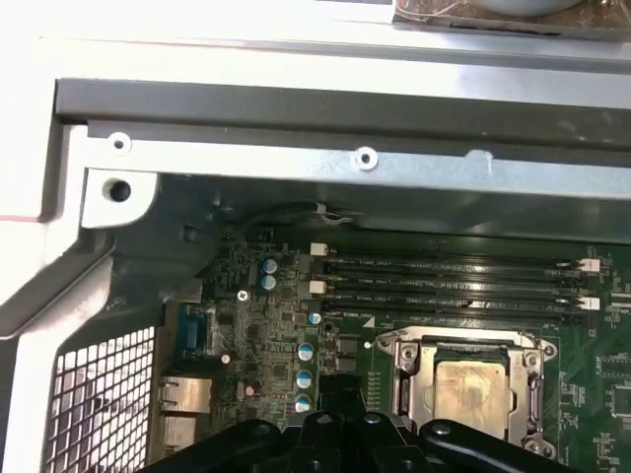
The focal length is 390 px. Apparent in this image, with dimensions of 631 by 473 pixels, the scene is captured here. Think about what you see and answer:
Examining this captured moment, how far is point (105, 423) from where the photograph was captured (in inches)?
5.68

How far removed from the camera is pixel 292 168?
0.079m

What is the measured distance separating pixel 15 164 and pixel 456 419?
0.730 ft

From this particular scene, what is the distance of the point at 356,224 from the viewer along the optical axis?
218mm

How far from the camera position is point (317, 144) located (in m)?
0.079

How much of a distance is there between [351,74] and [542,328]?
196mm

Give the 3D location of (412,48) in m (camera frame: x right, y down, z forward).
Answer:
(0.067, -0.130, 0.262)

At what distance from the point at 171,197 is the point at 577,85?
27.9 centimetres

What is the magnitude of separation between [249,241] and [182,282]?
68mm

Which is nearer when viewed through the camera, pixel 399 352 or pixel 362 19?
pixel 399 352

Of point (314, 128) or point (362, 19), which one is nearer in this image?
point (314, 128)

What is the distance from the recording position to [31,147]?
0.078 metres

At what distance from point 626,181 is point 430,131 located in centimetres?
4.1

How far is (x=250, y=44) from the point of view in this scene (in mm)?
261

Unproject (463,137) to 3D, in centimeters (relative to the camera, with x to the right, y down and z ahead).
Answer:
(3.0, -2.1, 7.8)

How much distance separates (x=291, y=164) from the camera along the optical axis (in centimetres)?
7.9

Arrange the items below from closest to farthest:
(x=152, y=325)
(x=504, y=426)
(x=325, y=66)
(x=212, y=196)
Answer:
1. (x=212, y=196)
2. (x=152, y=325)
3. (x=504, y=426)
4. (x=325, y=66)

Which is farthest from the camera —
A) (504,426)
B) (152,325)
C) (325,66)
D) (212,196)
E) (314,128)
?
(325,66)

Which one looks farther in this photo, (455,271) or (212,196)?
(455,271)

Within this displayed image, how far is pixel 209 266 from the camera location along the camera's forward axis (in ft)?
0.739

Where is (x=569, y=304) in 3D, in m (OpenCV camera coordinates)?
(0.142, 0.036, 0.215)

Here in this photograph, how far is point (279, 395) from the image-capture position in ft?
0.719
